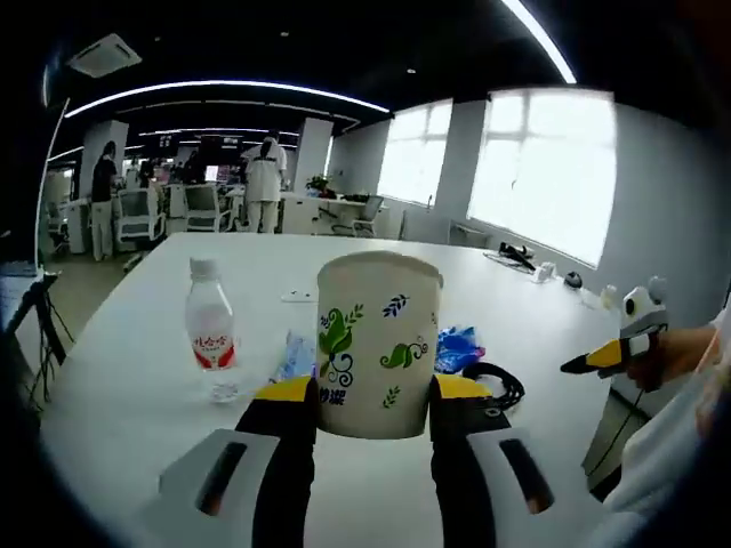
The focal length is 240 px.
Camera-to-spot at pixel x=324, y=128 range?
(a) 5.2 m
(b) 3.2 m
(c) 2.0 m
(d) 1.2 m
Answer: (a)
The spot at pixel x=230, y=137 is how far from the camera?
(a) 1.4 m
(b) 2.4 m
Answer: (b)
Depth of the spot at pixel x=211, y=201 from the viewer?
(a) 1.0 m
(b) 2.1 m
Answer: (b)
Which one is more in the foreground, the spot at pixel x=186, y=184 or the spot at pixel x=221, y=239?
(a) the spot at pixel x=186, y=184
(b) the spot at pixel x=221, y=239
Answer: (b)
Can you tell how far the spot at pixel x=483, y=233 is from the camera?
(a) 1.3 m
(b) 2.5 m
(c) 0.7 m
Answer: (b)
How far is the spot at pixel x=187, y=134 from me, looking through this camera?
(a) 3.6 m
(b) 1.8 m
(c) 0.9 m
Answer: (a)
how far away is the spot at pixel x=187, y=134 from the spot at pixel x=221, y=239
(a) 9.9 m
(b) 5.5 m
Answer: (b)
